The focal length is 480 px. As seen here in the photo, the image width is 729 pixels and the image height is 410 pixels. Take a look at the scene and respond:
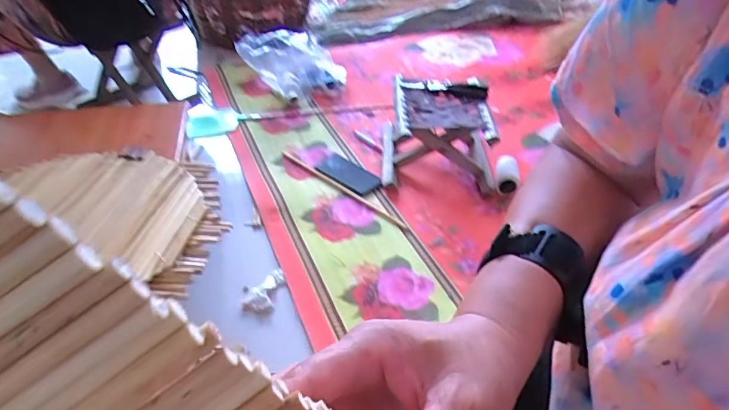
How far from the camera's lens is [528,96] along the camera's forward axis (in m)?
1.476

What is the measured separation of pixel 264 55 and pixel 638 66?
1159 millimetres

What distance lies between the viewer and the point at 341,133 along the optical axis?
1.260 metres

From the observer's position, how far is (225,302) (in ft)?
2.724

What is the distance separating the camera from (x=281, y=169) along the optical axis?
44.34 inches

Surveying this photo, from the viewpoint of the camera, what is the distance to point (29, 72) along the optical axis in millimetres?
1324

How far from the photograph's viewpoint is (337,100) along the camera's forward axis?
133.8 cm

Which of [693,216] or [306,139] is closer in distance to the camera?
[693,216]

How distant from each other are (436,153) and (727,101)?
2.947ft

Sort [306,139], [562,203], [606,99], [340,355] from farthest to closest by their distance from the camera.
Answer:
[306,139] → [562,203] → [606,99] → [340,355]

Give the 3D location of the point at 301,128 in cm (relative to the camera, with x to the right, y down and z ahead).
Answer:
(-16.8, -20.1, 126.0)

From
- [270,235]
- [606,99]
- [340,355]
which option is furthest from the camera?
[270,235]

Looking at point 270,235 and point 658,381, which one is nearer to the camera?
point 658,381

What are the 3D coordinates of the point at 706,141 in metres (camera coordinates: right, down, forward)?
(0.160, -0.030, 0.233)

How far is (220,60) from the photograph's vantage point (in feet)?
4.885

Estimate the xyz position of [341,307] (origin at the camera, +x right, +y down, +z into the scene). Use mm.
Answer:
(-42, 182, 849)

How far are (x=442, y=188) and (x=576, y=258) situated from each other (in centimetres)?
80.1

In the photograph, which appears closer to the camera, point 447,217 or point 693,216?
point 693,216

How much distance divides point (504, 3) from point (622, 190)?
6.023 feet

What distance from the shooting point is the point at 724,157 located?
0.709ft

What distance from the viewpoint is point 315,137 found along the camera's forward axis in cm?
123.3

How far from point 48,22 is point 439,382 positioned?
120.7 centimetres

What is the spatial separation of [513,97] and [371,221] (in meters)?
0.724
